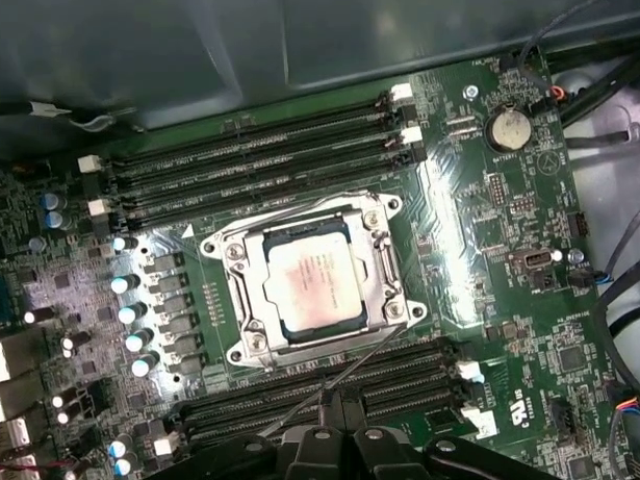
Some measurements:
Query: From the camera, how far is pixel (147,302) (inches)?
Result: 8 in
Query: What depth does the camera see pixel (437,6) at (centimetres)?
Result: 15 cm
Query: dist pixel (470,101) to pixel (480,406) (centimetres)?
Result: 16 cm
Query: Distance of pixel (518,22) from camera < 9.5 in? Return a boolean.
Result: true
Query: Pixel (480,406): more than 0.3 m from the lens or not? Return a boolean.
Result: false
